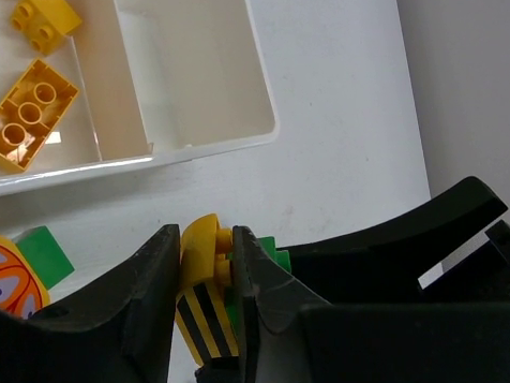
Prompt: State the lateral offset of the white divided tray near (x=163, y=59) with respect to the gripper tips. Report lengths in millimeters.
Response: Around 46 mm to the left.

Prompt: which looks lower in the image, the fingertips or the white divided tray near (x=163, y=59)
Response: The fingertips are lower in the image.

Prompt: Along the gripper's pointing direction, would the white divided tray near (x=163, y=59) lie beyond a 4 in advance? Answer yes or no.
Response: yes

